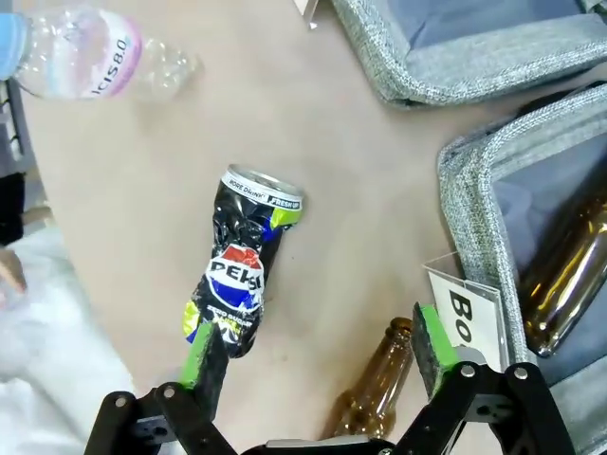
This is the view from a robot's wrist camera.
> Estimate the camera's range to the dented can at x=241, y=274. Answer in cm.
22.2cm
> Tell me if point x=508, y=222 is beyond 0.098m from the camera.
yes
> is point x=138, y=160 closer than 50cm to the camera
yes
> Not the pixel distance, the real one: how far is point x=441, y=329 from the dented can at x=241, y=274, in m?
0.139m
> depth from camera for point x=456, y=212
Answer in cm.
19.5cm
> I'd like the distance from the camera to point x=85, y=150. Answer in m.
0.274m
